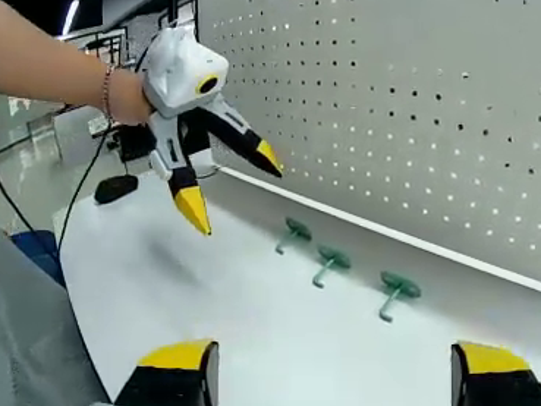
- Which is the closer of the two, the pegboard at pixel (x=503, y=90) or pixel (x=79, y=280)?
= pegboard at pixel (x=503, y=90)
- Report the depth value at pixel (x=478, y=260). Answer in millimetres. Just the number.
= 281
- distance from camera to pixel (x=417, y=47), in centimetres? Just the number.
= 25.0
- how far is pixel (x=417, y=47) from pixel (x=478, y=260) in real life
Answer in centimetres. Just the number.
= 23.8
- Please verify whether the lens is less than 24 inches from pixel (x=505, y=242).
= yes
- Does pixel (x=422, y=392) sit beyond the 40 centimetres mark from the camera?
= no
